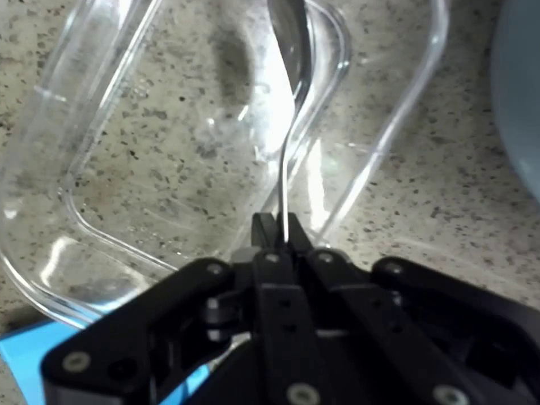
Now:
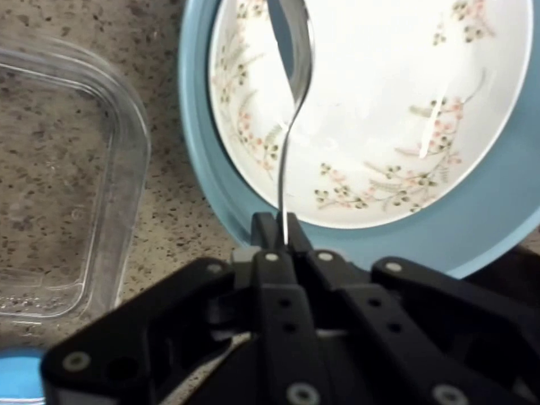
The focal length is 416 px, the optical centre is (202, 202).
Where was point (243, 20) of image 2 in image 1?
out of view
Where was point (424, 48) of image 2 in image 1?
out of view
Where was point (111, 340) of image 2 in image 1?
on the gripper
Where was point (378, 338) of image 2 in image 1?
on the gripper
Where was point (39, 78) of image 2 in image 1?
out of view
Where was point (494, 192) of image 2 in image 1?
out of view
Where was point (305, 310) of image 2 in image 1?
on the gripper
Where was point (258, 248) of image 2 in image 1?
on the gripper
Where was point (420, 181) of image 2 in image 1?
out of view
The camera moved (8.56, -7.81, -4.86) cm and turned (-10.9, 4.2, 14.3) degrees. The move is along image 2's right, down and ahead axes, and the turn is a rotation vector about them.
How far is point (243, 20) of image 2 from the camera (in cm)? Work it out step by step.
Match in image 1: out of view, so can't triangulate
Depth ≈ 21.4 cm
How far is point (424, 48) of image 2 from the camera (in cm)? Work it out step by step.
Match in image 1: out of view, so can't triangulate
Depth ≈ 24.3 cm
